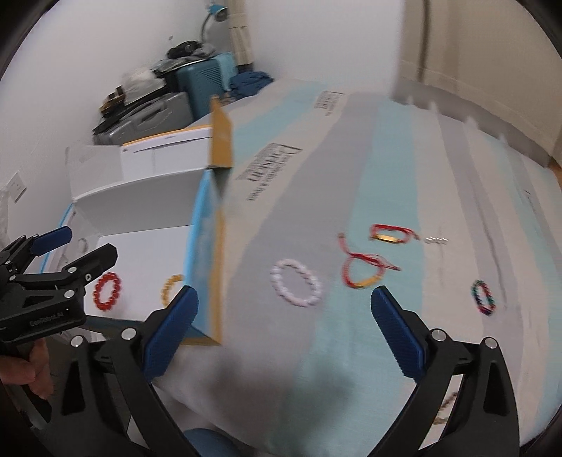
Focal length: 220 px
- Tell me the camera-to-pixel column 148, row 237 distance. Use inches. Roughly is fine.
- Looks like 15 inches.
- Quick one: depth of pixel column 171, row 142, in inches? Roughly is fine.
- I'd estimate 19 inches.
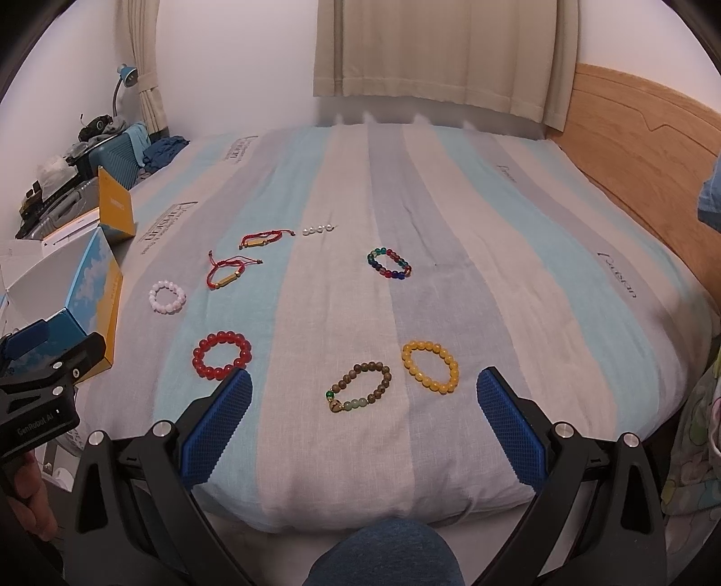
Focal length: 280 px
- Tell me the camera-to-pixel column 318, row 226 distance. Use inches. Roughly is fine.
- Looks like 20 inches.
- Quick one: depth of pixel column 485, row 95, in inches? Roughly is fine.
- I'd estimate 37 inches.
